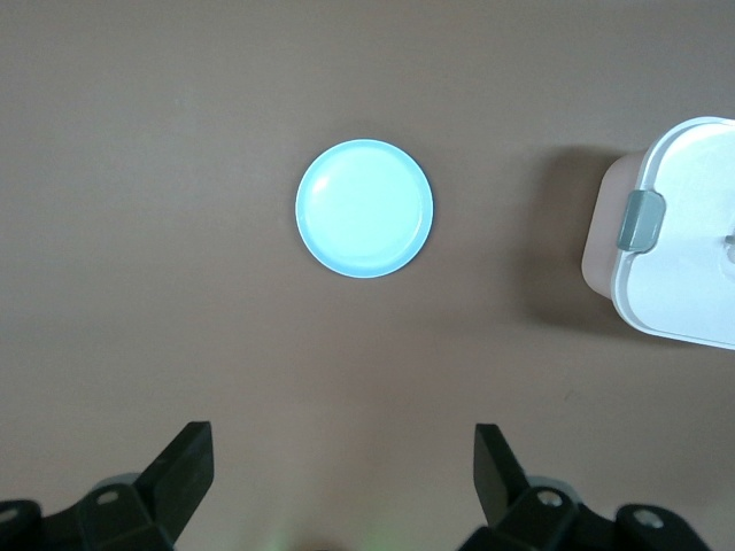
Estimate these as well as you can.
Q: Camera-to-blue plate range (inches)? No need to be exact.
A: 24 inches
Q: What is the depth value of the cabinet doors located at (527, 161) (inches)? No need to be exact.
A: Cabinet doors not found
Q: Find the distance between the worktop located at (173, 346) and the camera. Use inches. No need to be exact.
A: 26 inches
